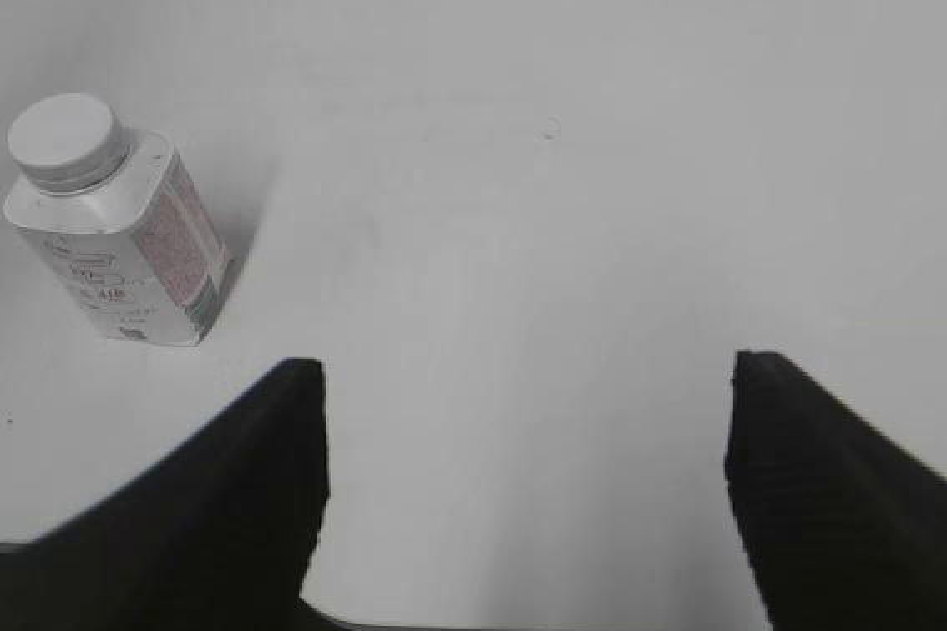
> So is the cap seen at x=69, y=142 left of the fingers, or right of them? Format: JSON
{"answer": "left"}
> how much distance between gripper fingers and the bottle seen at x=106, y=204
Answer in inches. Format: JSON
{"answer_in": 10.6}
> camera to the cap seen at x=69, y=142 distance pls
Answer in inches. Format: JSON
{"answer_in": 12.2}
